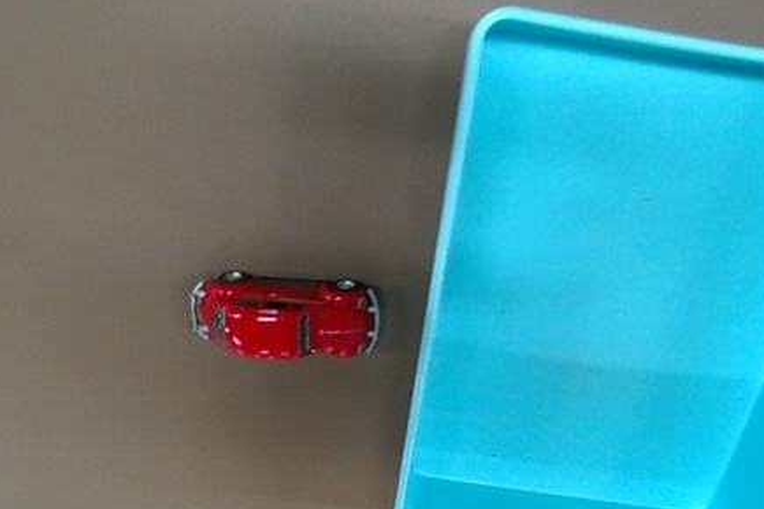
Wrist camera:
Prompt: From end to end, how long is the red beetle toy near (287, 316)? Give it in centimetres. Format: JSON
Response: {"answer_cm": 11.6}

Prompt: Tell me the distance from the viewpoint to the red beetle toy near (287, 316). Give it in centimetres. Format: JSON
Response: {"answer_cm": 39.8}

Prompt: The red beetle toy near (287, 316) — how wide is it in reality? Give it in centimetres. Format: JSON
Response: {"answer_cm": 4.9}

